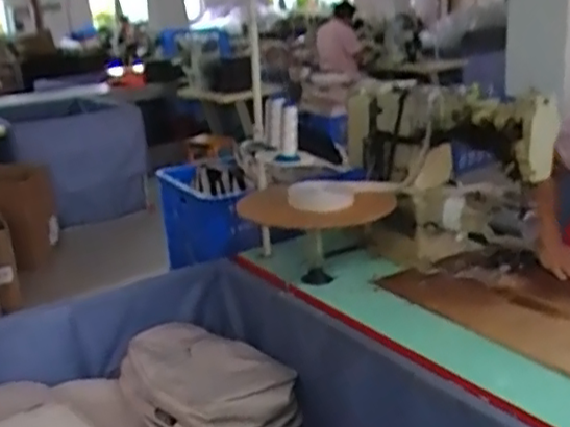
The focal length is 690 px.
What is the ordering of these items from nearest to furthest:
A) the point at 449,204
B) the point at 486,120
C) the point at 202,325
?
the point at 486,120
the point at 449,204
the point at 202,325

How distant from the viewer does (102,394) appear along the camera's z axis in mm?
1486

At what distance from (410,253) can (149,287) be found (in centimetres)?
61.1

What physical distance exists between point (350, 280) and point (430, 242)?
0.206 metres

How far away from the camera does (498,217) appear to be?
1.425 m

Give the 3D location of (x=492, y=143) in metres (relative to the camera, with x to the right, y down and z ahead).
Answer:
(0.424, -0.144, 1.426)

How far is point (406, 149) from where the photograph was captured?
153.5cm

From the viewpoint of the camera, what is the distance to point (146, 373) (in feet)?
4.884

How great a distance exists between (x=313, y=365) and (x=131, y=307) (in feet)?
1.469

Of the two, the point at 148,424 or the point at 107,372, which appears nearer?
the point at 148,424

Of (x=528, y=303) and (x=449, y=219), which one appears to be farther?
(x=449, y=219)

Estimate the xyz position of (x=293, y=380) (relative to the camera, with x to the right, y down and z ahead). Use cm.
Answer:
(1.8, 36.8, 151.7)

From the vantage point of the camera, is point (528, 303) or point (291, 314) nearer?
point (528, 303)

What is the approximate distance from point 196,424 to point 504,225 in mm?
747

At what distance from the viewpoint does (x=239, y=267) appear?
1646mm

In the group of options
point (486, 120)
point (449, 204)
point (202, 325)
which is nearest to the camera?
point (486, 120)

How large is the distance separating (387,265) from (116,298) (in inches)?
24.90

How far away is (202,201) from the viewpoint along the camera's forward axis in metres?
1.773

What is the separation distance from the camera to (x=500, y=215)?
1.420 meters

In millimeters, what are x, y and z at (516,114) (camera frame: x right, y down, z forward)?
(435, -187, 1314)

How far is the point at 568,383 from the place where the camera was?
1.282 metres

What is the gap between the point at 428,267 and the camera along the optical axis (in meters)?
1.611

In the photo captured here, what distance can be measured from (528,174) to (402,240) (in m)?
0.356
